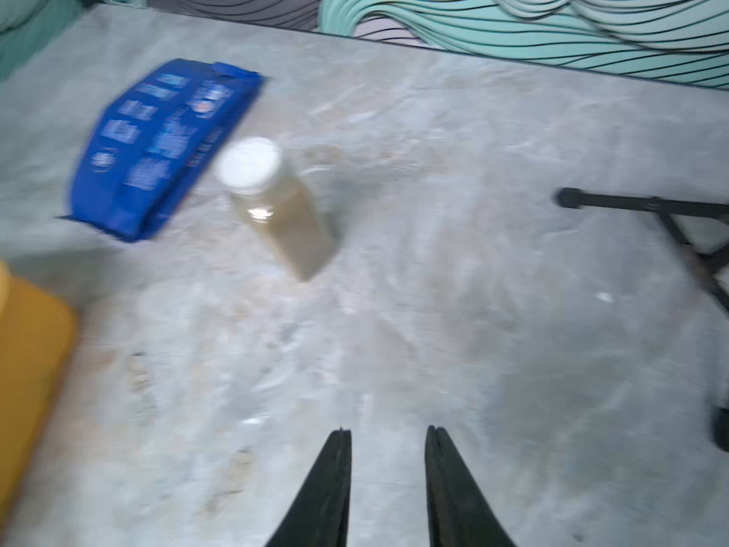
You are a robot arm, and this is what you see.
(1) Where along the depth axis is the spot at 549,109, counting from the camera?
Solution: Close to 30.4 centimeters.
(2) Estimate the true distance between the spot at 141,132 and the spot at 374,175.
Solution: Somewhere around 24.3 centimeters.
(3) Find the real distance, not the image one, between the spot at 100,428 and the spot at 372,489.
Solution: roughly 20.8 centimeters
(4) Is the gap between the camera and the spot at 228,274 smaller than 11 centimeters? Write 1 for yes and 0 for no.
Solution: 0
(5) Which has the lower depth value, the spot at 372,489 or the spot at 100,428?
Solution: Looks like the spot at 372,489.
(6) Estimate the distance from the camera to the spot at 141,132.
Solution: It's about 32.1 centimeters away.
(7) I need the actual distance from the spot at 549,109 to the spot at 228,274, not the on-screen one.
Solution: roughly 34.8 centimeters
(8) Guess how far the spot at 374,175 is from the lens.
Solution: 29.9 centimeters from the camera.
